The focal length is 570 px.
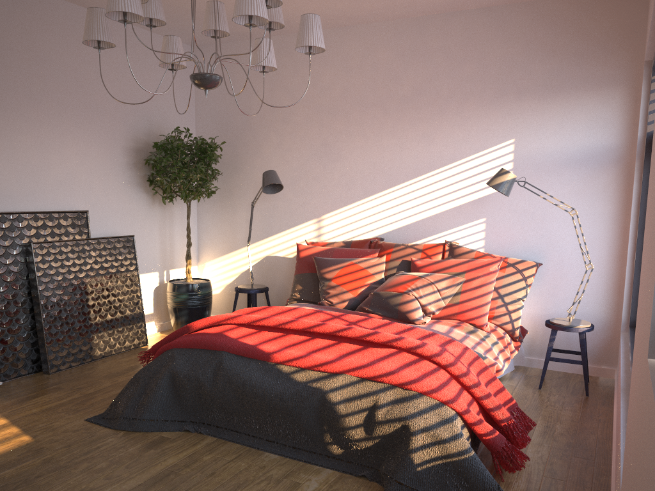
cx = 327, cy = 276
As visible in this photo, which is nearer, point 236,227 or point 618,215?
point 618,215

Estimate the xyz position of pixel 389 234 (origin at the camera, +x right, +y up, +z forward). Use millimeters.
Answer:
(568, 380, 5162)

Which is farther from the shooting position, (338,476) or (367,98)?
(367,98)

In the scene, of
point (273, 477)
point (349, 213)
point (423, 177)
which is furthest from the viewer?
point (349, 213)

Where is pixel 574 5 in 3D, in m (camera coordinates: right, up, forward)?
(1.86, 2.04, 4.27)

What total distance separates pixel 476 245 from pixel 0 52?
12.9ft

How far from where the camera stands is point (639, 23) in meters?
4.10

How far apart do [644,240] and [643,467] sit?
92 centimetres

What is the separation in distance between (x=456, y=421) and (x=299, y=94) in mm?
3751

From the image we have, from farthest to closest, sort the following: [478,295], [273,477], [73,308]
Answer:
[73,308]
[478,295]
[273,477]

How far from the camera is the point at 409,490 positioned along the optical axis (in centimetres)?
260

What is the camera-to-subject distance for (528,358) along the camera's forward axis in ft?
15.5

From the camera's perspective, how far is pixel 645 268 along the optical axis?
1.51 meters

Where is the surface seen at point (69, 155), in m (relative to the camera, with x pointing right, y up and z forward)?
(-2.13, 1.00, 4.68)

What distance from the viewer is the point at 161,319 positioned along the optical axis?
579 centimetres

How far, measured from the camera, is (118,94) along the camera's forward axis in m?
5.08

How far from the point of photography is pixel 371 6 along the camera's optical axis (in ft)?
15.0

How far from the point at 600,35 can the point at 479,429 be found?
10.5 feet

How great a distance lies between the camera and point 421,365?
117 inches

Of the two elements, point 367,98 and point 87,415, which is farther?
point 367,98

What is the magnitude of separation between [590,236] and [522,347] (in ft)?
3.37

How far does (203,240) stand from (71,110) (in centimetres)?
194

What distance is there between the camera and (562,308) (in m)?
4.56
